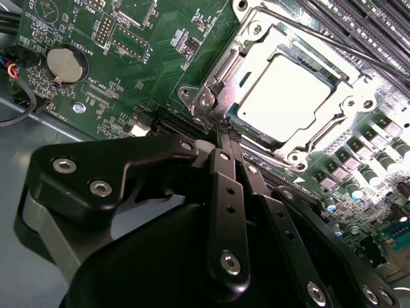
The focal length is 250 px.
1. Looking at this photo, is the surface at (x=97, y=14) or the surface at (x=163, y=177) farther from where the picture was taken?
the surface at (x=97, y=14)
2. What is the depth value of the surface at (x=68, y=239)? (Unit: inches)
around 2.6 inches
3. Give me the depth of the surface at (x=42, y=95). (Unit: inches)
around 6.3 inches
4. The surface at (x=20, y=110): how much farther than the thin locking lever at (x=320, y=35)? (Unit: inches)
around 1.1 inches
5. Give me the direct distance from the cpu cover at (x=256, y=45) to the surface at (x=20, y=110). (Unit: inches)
around 5.8 inches
